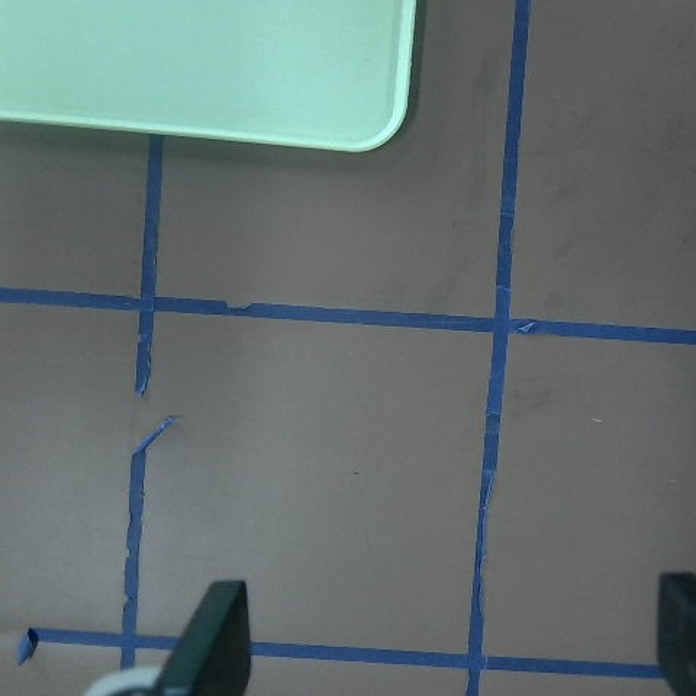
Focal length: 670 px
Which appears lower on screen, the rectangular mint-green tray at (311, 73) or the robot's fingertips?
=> the robot's fingertips
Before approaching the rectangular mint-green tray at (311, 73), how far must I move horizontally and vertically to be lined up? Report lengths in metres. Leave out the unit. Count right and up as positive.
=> -0.074, +0.213
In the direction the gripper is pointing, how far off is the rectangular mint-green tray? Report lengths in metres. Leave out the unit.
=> 0.317
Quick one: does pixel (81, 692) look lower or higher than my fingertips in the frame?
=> lower
